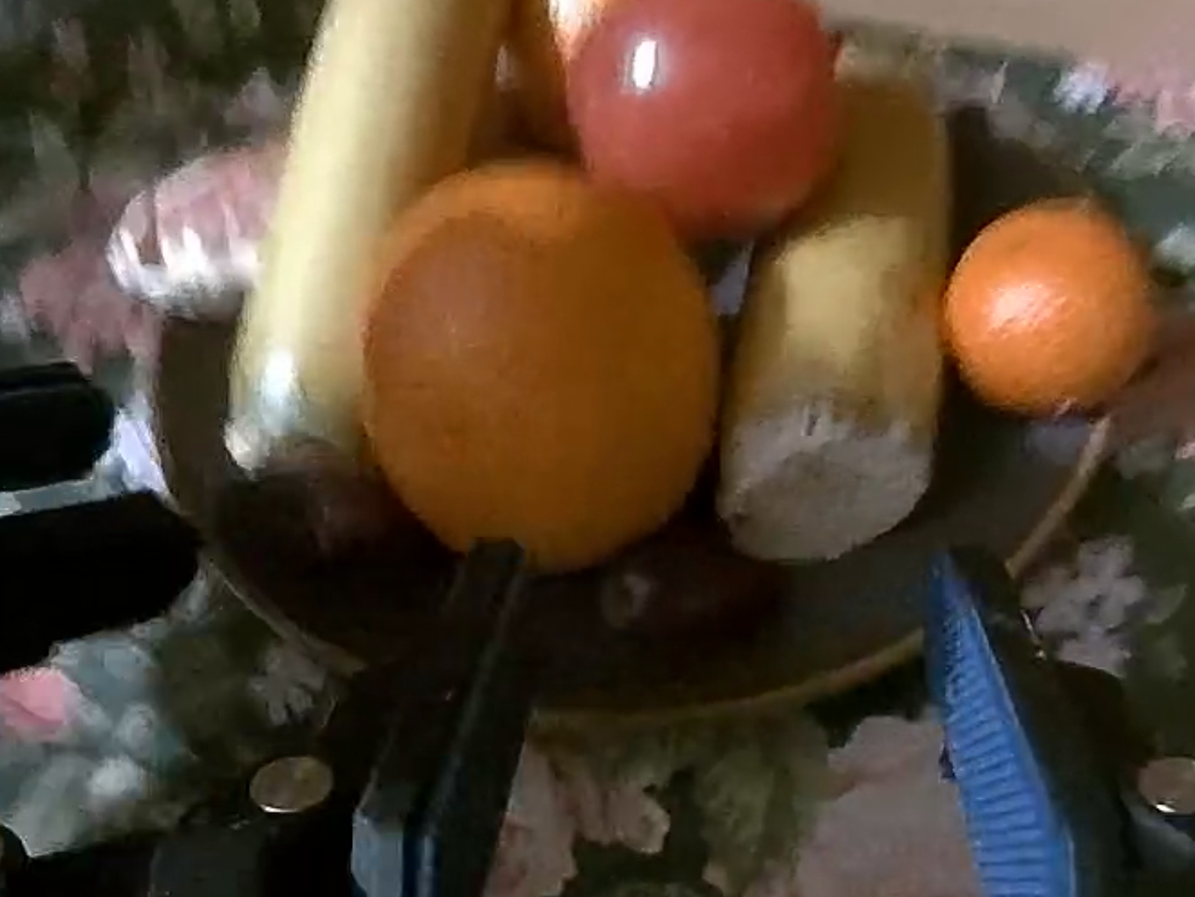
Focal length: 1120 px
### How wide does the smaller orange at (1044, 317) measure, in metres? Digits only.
0.036

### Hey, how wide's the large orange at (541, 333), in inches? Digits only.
2.1

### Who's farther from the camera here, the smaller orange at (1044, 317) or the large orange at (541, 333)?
smaller orange

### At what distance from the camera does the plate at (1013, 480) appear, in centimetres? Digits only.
18.3

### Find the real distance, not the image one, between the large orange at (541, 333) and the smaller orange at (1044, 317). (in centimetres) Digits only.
8.1

